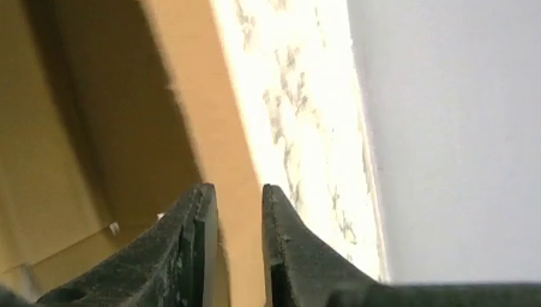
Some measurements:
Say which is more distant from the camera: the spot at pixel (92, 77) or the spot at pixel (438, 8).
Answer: the spot at pixel (438, 8)
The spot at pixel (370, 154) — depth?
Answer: roughly 26.7 inches
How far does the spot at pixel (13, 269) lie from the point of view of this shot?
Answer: roughly 8.8 inches
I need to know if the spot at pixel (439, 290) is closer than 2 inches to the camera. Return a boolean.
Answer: true
